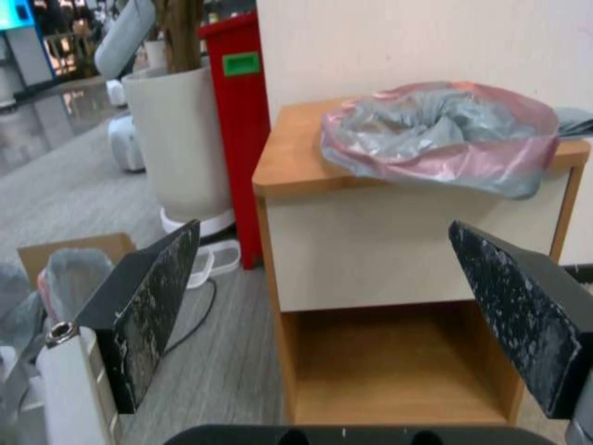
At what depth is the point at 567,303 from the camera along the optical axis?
74mm

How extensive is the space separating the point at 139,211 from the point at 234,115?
0.848m

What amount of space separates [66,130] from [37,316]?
9.247 feet

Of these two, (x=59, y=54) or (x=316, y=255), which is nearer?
(x=316, y=255)

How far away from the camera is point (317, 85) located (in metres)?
0.665

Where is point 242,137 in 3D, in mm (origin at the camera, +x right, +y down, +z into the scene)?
(-155, -184, 861)

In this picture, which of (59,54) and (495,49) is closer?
(495,49)

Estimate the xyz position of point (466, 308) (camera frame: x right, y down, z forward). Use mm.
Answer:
(376, 142, 670)

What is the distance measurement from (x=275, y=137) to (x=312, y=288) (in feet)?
0.646

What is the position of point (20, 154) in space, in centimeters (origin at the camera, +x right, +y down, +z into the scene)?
(-235.3, -44.5, 255.2)

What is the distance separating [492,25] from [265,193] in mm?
562

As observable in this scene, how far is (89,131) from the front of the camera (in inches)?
111.99

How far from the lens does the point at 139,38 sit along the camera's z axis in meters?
1.734

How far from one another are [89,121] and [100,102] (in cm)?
95.2

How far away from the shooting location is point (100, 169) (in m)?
1.981

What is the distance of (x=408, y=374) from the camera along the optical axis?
0.599 m

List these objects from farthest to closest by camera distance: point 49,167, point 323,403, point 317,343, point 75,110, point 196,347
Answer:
point 75,110
point 49,167
point 196,347
point 317,343
point 323,403

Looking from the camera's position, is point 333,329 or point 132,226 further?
point 132,226

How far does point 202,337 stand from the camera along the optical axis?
82.4cm

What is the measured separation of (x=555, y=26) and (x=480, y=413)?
0.581 meters

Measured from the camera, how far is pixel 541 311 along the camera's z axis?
7.8 cm

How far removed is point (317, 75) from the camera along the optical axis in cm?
65.8

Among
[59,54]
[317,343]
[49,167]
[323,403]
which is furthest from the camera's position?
[59,54]
